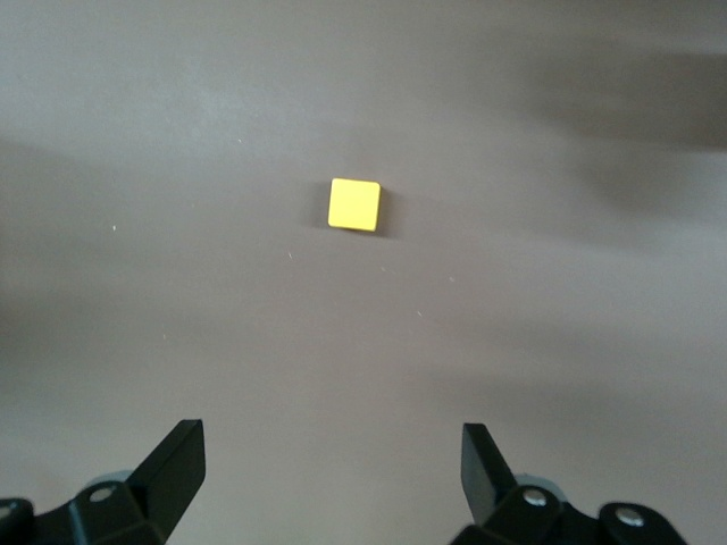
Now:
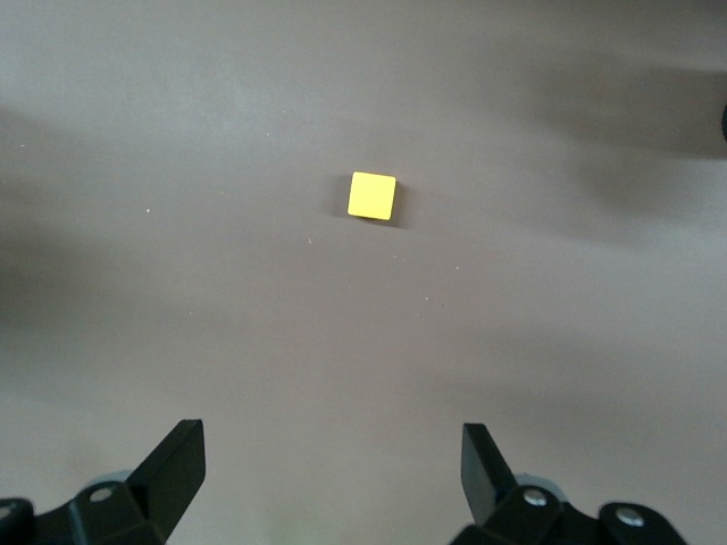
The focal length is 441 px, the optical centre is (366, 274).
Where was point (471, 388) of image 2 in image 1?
[471, 409]
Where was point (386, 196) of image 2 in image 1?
[370, 205]
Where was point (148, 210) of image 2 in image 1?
[114, 227]
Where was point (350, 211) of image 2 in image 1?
[331, 222]
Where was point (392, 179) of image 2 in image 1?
[376, 186]
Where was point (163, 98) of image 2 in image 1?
[125, 105]
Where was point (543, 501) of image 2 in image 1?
on the gripper
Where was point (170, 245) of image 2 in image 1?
[140, 264]
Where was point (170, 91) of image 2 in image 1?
[133, 97]
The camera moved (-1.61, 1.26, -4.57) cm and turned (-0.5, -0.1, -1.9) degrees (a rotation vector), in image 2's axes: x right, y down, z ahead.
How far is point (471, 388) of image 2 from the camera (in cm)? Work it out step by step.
Match in image 1: (471, 409)
Lens distortion: small
With the camera's turn undone = (471, 409) rotated by (0.5, 0.1, 1.9) degrees = (467, 408)
Disparity in y = 408 - 388 = 20 px
Pixels from centre = 408 - 274 = 134 px
Depth = (focal length * move down - pixels from centre * move ahead) / disparity = (441 * 1.26 - 134 * (-4.57)) / 20 = (555.66 - (-612.38)) / 20 = 1168.04 / 20 = 58.4 cm
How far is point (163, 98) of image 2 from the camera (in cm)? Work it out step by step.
Match in image 1: (125, 105)
Lens distortion: small
With the camera's turn undone = (125, 105) rotated by (0.5, 0.1, 1.9) degrees = (131, 93)
Disparity in x = 131 - 163 = -32 px
Pixels from centre = 131 - 366 = -235 px
Depth = (focal length * move right - pixels from centre * move ahead) / disparity = (441 * (-1.61) - (-235) * (-4.57)) / (-32) = (-710.01 - 1073.95) / (-32) = -1783.96 / (-32) = 55.7 cm
